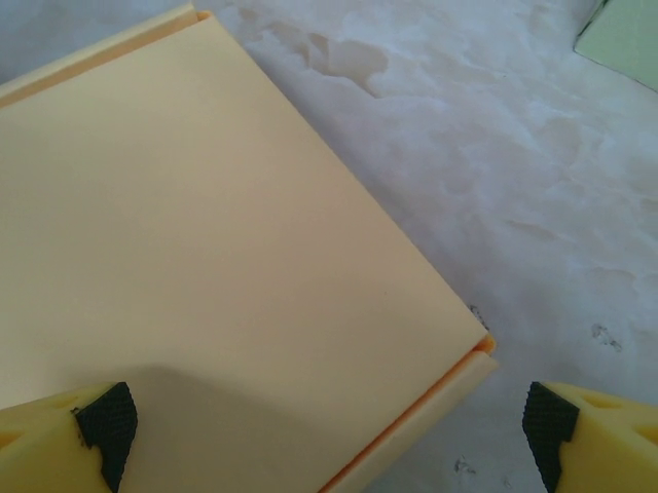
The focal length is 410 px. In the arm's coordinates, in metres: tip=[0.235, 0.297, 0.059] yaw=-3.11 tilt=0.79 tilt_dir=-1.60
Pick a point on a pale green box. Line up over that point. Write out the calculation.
Pale green box: pixel (618, 38)
Where the gripper would land: (329, 402)
Gap right in the image ≈ 0.140 m
Gap up in the image ≈ 0.161 m
Image right, in the arm's axes = (cos(yaw), sin(yaw)) = (cos(-3.11), sin(-3.11)) = (-1.000, -0.032)
Image up, in the arm's axes = (-sin(yaw), cos(yaw)) = (0.032, -1.000)
Move = gap right × image right + gap up × image up = 0.140 × (-1.000, -0.032) + 0.161 × (0.032, -1.000) = (-0.135, -0.165) m
New position = tip + move = (0.235, 0.297) + (-0.135, -0.165) = (0.100, 0.132) m
Length of the move = √((-0.135)² + (-0.165)²) = 0.213 m
Already lined up (within 0.02 m)? 0.213 ≥ 0.02, so no
